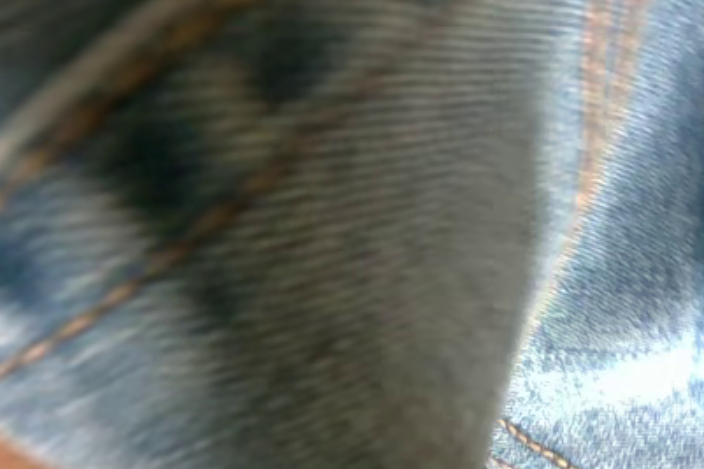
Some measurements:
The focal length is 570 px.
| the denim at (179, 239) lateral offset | 2.7 centimetres to the left. |
